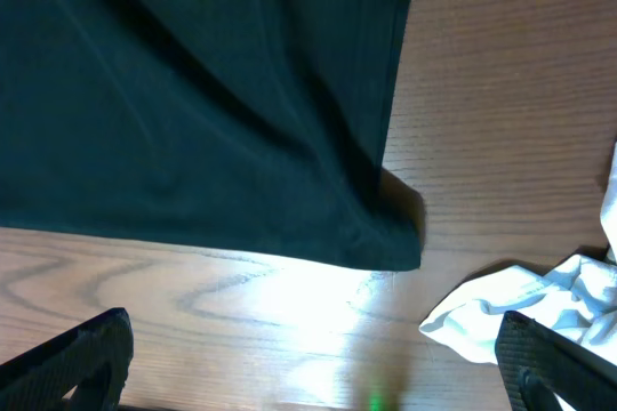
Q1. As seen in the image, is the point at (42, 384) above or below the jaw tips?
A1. In the image, the point at (42, 384) is below the jaw tips.

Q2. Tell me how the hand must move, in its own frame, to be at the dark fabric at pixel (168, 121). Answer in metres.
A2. 0.096m to the left, 0.019m up and 0.172m forward.

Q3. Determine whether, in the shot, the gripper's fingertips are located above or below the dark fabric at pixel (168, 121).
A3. In the shot, the gripper's fingertips are below the dark fabric at pixel (168, 121).

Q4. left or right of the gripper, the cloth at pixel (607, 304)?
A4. right

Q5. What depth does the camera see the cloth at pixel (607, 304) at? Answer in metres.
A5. It's 0.227m away.

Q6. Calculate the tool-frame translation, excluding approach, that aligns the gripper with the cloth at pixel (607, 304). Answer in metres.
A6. Move the gripper 0.181m to the right and 0.079m down.

